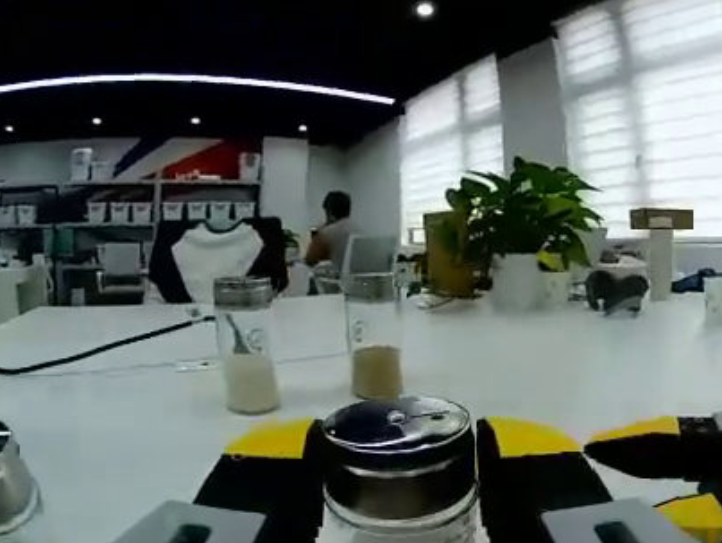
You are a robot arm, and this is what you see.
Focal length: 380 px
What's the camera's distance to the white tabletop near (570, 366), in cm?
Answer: around 40 cm
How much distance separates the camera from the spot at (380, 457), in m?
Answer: around 0.09 m
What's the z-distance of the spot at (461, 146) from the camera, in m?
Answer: around 3.39 m
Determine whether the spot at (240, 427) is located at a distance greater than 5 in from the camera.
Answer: yes
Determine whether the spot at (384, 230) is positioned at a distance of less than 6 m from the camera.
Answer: yes
